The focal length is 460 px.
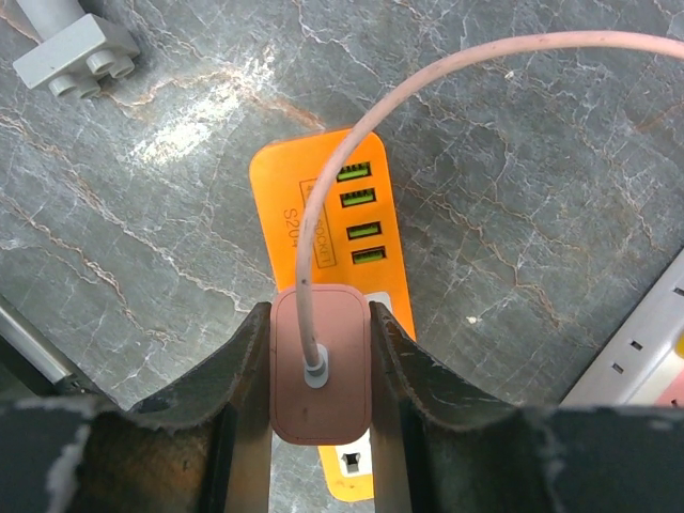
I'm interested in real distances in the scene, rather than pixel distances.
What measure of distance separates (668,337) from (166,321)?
0.217m

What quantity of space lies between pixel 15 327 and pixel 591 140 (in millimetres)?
266

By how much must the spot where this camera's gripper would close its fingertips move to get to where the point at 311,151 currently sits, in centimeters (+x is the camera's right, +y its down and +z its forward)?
(-0.4, -5.6, 1.1)

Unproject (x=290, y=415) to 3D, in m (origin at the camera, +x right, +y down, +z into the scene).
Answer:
(-0.014, 0.044, 0.126)

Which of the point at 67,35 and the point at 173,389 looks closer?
the point at 173,389

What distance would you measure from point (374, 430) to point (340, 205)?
0.081 meters

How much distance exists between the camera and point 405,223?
0.661 ft

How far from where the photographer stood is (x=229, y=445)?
68 mm

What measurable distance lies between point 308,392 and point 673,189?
0.606 feet

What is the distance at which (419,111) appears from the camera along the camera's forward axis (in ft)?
0.619

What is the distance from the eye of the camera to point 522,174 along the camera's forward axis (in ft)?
0.652

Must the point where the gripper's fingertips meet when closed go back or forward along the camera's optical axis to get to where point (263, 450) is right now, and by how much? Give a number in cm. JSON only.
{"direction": "back", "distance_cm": 4.7}

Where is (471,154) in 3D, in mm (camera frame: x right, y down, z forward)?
(54, -43, 195)

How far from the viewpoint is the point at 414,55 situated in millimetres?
182

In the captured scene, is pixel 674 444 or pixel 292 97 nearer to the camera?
pixel 674 444

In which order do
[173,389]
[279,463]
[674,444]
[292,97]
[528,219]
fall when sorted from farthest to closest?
[279,463]
[528,219]
[292,97]
[173,389]
[674,444]

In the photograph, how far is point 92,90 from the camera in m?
0.169

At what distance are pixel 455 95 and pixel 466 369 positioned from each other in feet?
0.411

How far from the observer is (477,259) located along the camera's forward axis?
0.683 ft

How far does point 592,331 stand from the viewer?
0.222m

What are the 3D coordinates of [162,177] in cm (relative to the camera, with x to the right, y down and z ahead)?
(-7.5, -3.3, 19.0)

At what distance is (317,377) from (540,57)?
0.153 meters

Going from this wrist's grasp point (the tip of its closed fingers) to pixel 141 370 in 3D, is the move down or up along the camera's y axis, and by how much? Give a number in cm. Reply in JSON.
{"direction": "down", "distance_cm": 3.4}

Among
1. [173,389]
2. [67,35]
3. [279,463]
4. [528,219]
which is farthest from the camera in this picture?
[279,463]

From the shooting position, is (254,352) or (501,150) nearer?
(254,352)

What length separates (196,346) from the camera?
0.212 meters

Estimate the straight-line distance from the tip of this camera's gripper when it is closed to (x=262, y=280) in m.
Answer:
0.064
